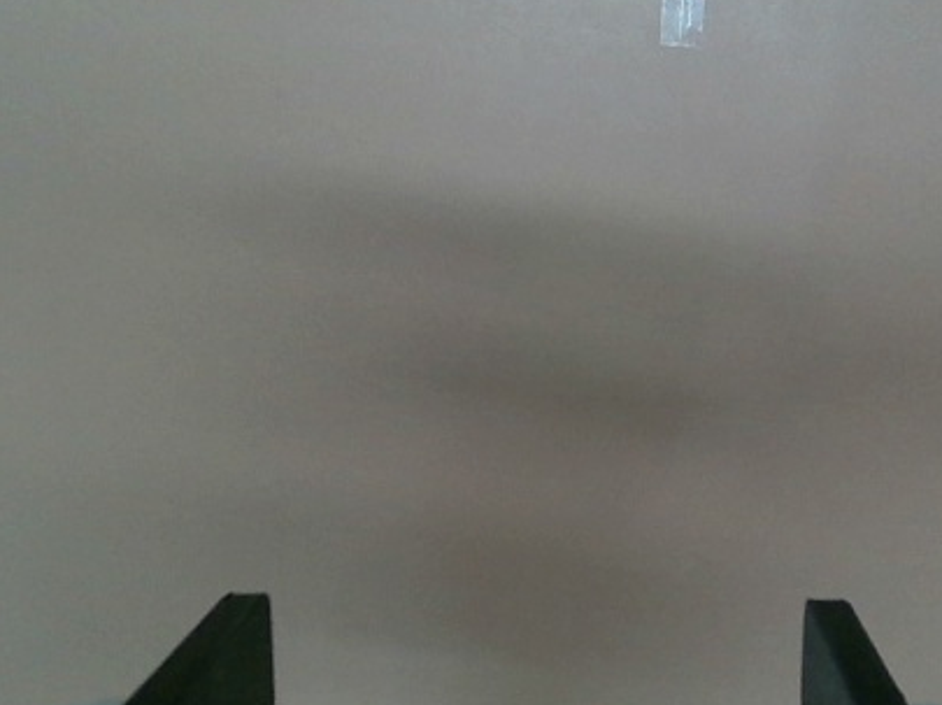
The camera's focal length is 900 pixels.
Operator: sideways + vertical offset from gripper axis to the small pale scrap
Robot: Right 2.2 in, then up 6.7 in
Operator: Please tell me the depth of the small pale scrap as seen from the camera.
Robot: ~20.4 in
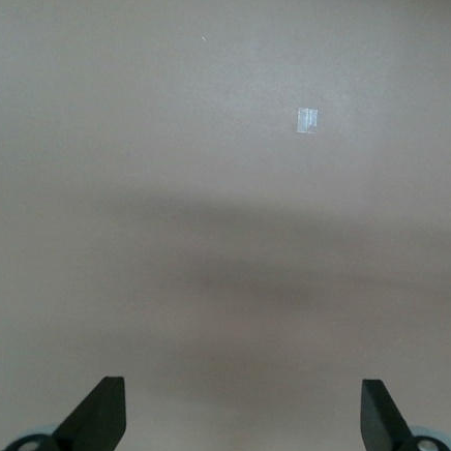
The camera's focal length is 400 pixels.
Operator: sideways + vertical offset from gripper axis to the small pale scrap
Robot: Right 2.2 in, then up 7.1 in
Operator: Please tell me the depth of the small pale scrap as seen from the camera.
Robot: ~20.3 in
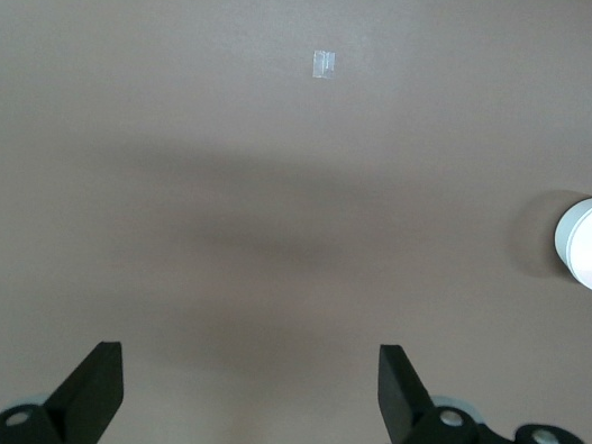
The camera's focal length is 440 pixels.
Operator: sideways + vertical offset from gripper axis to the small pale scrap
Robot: Right 2.5 in, then up 7.2 in
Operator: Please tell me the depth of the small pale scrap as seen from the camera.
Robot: ~20.3 in
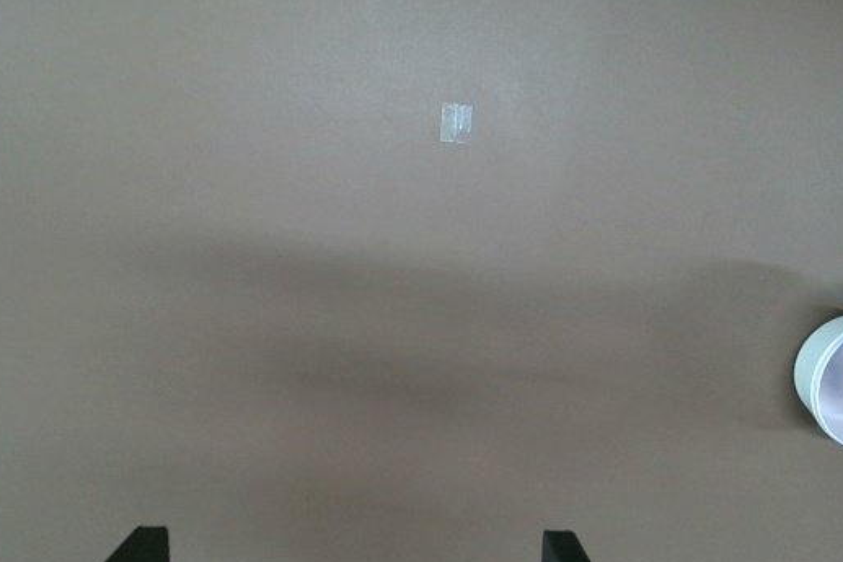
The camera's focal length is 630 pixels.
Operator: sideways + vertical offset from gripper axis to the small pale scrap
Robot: Right 2.2 in, then up 7.2 in
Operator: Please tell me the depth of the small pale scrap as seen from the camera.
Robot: ~20.3 in
